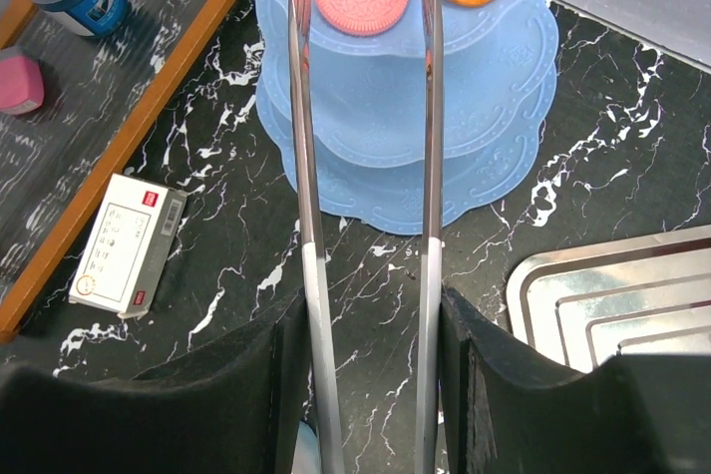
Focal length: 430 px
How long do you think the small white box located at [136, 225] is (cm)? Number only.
11.2
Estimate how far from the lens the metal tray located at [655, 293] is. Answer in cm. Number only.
37.0
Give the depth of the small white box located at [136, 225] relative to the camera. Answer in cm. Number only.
36.6
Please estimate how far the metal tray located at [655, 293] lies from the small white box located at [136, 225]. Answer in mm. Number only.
449
